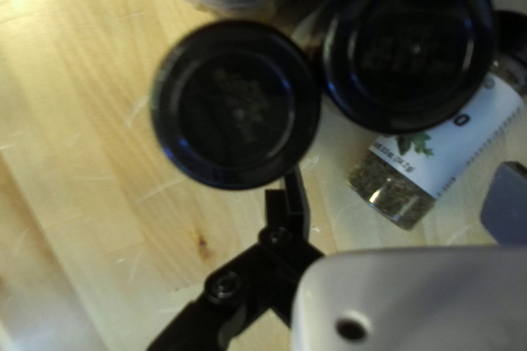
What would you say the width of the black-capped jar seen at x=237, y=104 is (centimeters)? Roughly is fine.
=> Somewhere near 4 centimeters.
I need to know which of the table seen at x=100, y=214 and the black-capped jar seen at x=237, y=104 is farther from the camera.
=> The farther one is the table.
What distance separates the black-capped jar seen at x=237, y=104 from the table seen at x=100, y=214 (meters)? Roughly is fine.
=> I'd say 0.16 meters.
